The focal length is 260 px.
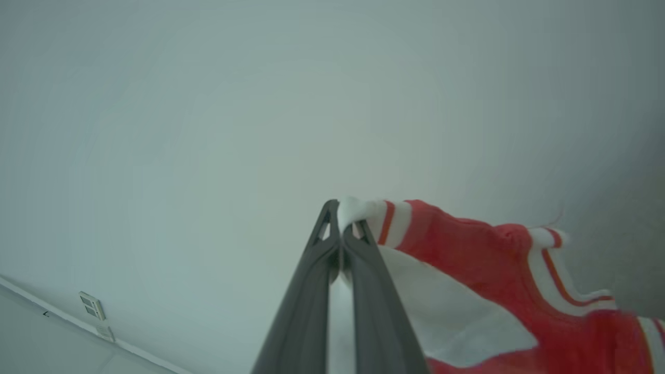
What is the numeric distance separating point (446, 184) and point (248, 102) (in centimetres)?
30.1

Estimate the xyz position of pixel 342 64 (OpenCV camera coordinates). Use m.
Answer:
(0.012, -0.148, 0.314)

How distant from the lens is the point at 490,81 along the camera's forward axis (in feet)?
0.973

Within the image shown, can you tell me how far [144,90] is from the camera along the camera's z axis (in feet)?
1.203

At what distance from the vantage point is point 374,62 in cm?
30.8

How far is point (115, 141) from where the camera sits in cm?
41.3

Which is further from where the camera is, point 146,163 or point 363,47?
point 146,163

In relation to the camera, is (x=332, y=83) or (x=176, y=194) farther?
(x=176, y=194)

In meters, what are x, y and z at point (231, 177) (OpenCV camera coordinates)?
(-0.166, -0.013, 0.419)

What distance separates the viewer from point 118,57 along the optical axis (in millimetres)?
342

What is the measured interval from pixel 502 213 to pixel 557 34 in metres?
0.221

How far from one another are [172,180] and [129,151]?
8.3 centimetres

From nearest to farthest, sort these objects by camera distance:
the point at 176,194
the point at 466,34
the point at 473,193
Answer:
1. the point at 466,34
2. the point at 473,193
3. the point at 176,194

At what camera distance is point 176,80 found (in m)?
0.355

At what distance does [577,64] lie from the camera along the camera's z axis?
274 millimetres

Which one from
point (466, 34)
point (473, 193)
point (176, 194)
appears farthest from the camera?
point (176, 194)

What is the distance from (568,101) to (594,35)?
7.1 centimetres

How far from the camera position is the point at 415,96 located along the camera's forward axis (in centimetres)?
31.9

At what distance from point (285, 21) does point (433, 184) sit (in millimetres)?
284

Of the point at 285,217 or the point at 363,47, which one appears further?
the point at 285,217

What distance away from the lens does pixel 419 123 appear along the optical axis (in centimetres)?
33.1

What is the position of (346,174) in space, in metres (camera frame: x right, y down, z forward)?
(0.020, -0.015, 0.377)

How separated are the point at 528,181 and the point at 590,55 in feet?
0.509
